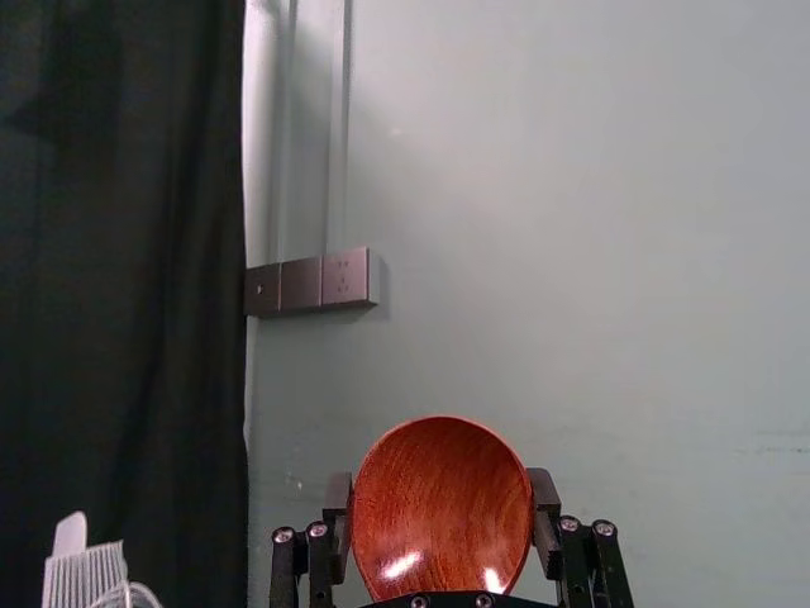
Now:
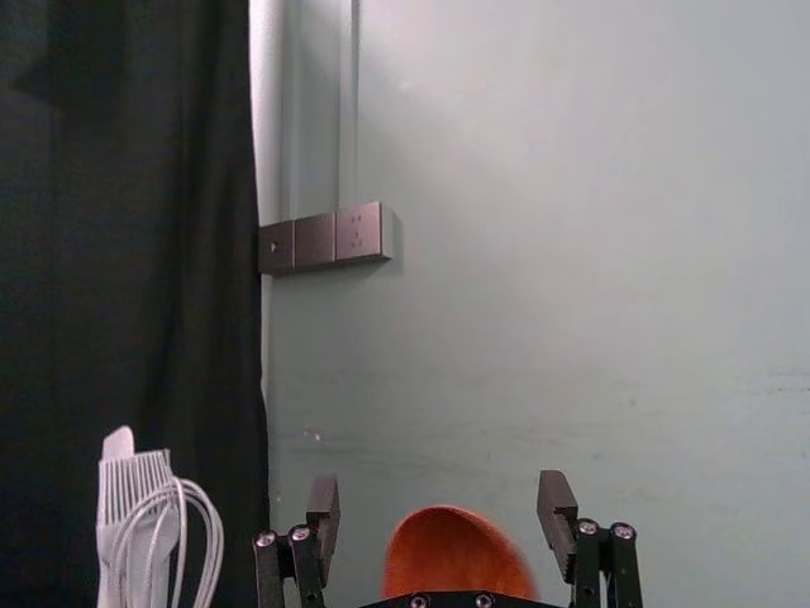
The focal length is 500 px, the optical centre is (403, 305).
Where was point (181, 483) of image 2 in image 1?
[129, 587]
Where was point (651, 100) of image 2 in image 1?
[635, 156]
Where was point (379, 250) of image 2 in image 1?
[365, 295]
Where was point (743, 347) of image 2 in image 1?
[730, 406]
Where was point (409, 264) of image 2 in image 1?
[396, 309]
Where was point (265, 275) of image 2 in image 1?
[250, 317]
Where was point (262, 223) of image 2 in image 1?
[249, 265]
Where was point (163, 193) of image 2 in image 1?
[150, 234]
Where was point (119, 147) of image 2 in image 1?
[106, 189]
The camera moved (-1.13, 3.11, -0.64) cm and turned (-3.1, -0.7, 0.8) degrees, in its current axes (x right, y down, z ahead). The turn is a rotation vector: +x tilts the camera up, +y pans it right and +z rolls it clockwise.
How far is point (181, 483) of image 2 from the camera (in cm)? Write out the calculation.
Match in image 1: (129, 587)
Lens distortion: small
Corrected for the turn = (129, 587) rotated by (3.1, 0.7, -0.8) degrees = (148, 554)
Parallax in y = 554 − 483 = 71 px
Pixels from centre = 554 − 305 = 249 px
Depth = (focal length × move down − pixels from centre × move ahead) ÷ parallax = (500 × 3.11 − 249 × (-0.64)) ÷ 71 = (1555 − (-159.36)) ÷ 71 = 1714.36 ÷ 71 = 24.1 cm
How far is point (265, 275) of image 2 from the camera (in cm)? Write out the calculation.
Match in image 1: (250, 317)
Lens distortion: small
Corrected for the turn = (250, 317) rotated by (3.1, 0.7, -0.8) degrees = (257, 292)
Parallax in y = 292 − 275 = 17 px
Pixels from centre = 292 − 305 = -13 px
Depth = (focal length × move down − pixels from centre × move ahead) ÷ parallax = (500 × 3.11 − (-13) × (-0.64)) ÷ 17 = (1555 − 8.32) ÷ 17 = 1546.68 ÷ 17 = 91.0 cm
